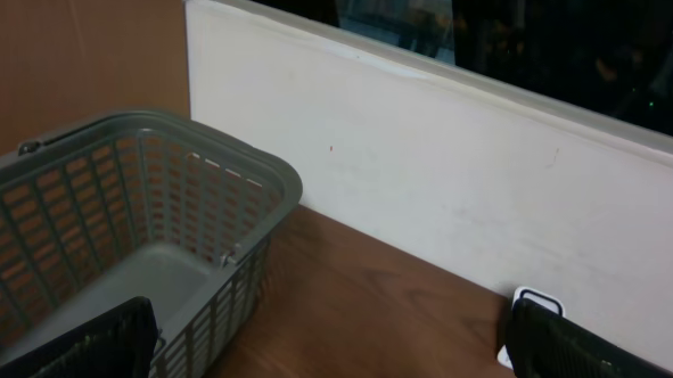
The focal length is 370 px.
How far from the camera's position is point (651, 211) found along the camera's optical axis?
55.9 centimetres

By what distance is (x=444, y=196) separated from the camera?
68.7 cm

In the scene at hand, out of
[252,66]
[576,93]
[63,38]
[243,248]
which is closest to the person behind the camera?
[243,248]

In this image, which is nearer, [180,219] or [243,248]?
[243,248]

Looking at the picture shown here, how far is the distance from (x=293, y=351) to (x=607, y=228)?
0.54 meters

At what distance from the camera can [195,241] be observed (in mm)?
634

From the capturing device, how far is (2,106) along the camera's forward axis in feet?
1.54

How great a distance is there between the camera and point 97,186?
1.659 ft

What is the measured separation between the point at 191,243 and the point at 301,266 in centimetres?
20.4

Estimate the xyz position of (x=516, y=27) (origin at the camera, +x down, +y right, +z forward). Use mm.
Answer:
(-243, 271, 559)

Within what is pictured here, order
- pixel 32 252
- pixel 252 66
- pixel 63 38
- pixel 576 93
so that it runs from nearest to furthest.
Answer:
pixel 32 252
pixel 63 38
pixel 576 93
pixel 252 66

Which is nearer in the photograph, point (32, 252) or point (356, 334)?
point (32, 252)

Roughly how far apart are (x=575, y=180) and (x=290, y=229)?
0.52 metres

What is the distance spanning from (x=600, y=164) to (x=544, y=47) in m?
0.19

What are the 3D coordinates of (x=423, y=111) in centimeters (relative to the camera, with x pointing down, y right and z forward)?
(-13.0, 14.4, 61.9)

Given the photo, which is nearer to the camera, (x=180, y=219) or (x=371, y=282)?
(x=180, y=219)

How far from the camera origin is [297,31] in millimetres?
635

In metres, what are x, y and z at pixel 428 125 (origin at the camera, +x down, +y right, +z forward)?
(-0.107, 0.155, 0.629)

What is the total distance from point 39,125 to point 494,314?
0.83 metres

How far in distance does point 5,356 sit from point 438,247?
0.71 meters

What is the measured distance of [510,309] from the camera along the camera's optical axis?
0.69 m

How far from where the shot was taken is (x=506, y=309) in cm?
72.4

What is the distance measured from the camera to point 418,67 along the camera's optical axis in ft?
1.96
